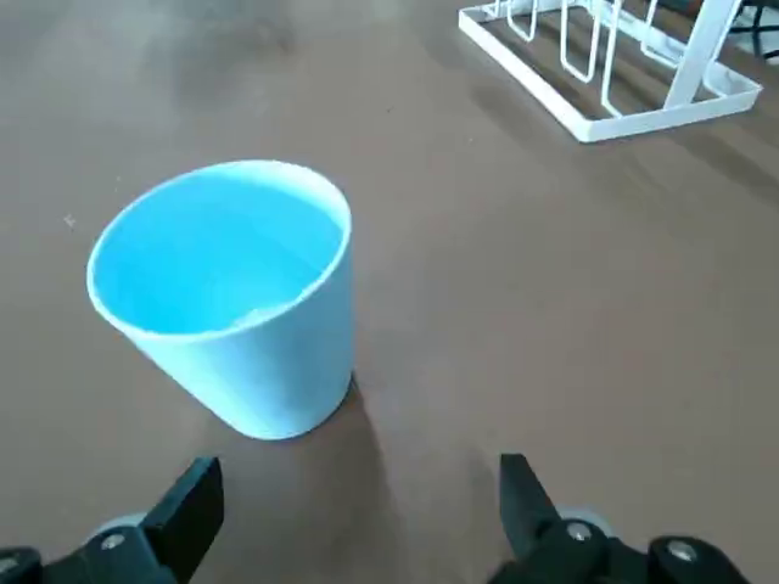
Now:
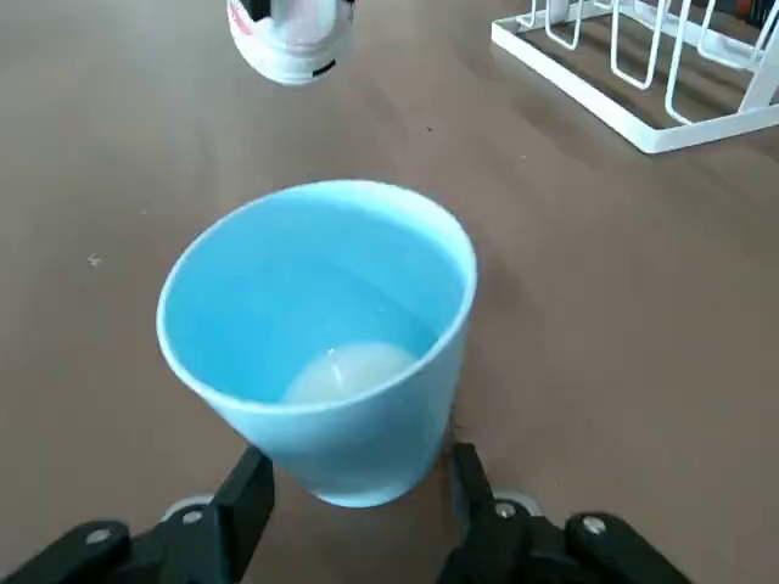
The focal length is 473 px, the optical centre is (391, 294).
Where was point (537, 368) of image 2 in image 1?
[454, 326]
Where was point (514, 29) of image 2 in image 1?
[480, 18]
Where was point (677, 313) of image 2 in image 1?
[581, 283]
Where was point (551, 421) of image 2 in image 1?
[459, 370]
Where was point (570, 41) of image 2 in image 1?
[528, 33]
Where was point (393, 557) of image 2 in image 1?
[312, 475]
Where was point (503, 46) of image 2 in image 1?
[468, 35]
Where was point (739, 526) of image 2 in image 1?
[597, 453]
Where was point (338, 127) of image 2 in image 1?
[304, 106]
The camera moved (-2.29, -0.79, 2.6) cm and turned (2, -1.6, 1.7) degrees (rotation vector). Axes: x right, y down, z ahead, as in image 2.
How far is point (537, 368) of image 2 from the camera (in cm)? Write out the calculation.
In image 1: (454, 326)
Lens distortion: small
Corrected for the turn = (454, 326) rotated by (-2, 1.6, -1.7) degrees = (469, 341)
Parallax in x = 469 - 537 = -68 px
Pixels from centre = 469 - 391 = 78 px
Depth = (focal length * move right - pixels from centre * move ahead) / parallax = (473 * (-2.29) - 78 * 2.6) / (-68) = (-1083.17 - 202.8) / (-68) = -1285.97 / (-68) = 18.9 cm
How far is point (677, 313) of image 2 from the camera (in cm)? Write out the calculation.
In image 1: (581, 283)
Lens distortion: small
Corrected for the turn = (581, 283) rotated by (-2, 1.6, -1.7) degrees = (596, 294)
Parallax in x = 596 - 677 = -81 px
Pixels from centre = 596 - 391 = 205 px
Depth = (focal length * move right - pixels from centre * move ahead) / parallax = (473 * (-2.29) - 205 * 2.6) / (-81) = (-1083.17 - 533) / (-81) = -1616.17 / (-81) = 20.0 cm
